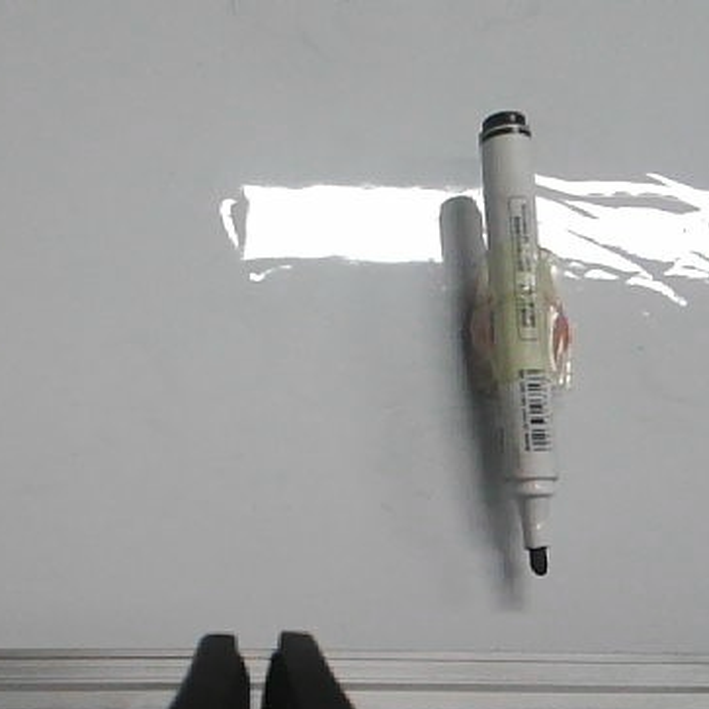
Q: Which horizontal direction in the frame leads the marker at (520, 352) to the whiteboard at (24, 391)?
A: left
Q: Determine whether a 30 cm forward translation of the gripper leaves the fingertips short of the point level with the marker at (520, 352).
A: no
